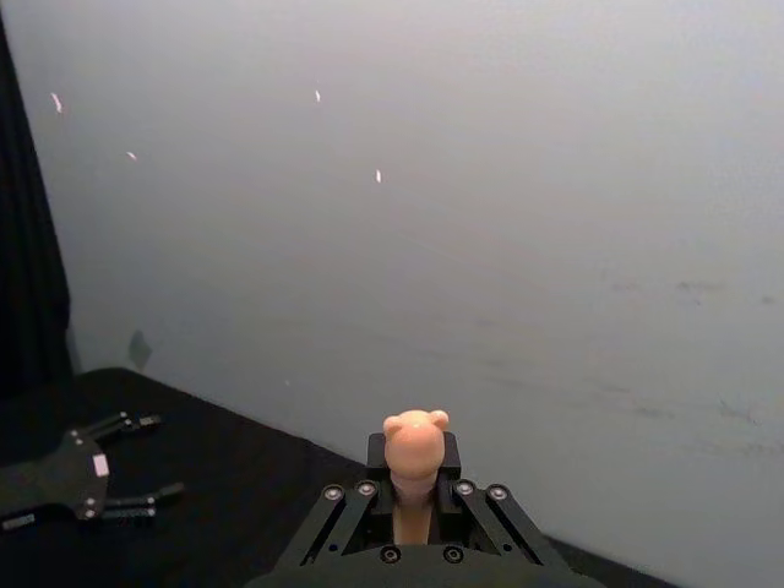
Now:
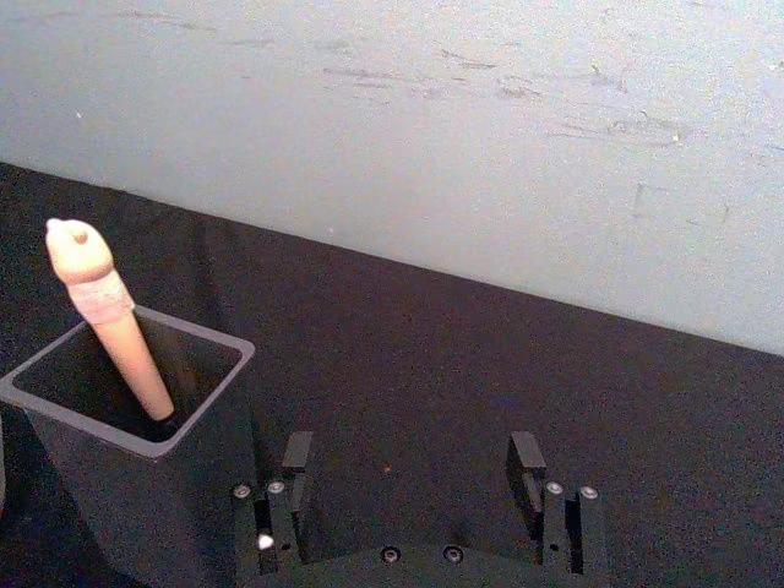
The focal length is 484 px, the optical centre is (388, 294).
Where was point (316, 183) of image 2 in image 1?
[471, 456]
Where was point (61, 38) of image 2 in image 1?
[288, 335]
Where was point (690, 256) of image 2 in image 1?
out of view
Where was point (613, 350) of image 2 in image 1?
out of view
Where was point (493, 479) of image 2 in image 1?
out of view
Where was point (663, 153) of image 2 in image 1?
out of view
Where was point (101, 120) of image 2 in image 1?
[302, 388]
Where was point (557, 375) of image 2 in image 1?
out of view
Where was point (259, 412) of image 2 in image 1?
out of view
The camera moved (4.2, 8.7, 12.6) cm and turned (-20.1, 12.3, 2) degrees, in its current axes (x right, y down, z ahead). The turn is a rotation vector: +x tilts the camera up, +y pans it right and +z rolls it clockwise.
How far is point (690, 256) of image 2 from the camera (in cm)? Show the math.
Same point in image 1: out of view, so can't triangulate
Depth by eye ≈ 38.3 cm
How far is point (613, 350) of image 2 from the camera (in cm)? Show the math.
Same point in image 1: out of view, so can't triangulate
Depth by eye ≈ 37.6 cm
